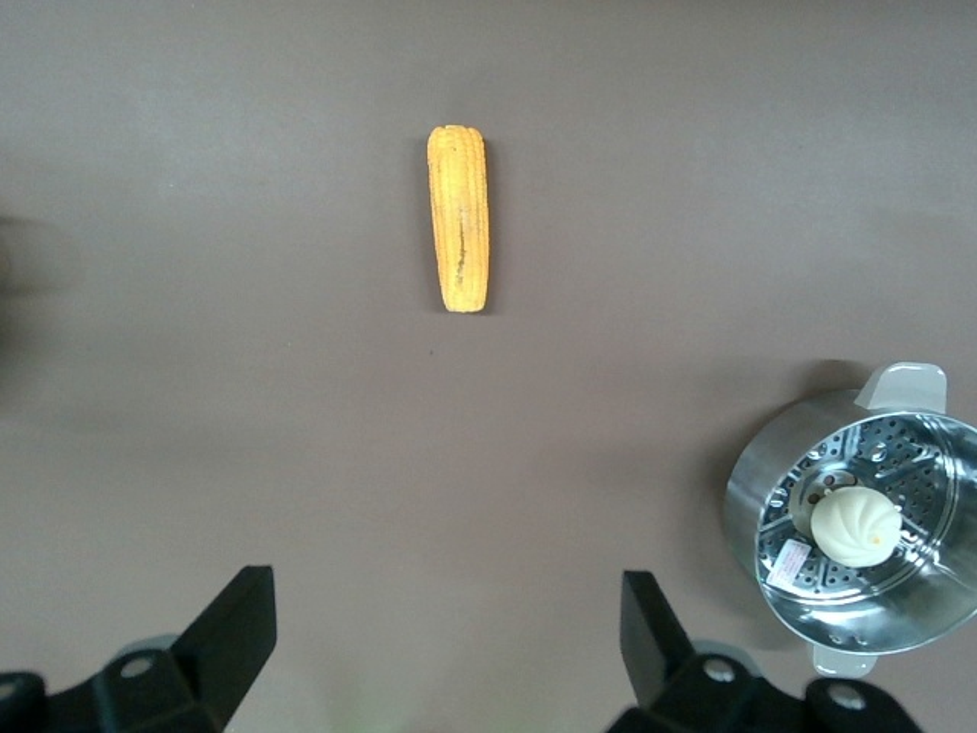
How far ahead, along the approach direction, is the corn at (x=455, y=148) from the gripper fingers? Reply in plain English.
In the gripper's forward direction, the gap from the tips to the corn at (x=455, y=148) measures 33.8 cm.
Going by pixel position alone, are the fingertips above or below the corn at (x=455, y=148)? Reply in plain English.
In the image, the fingertips are below the corn at (x=455, y=148).
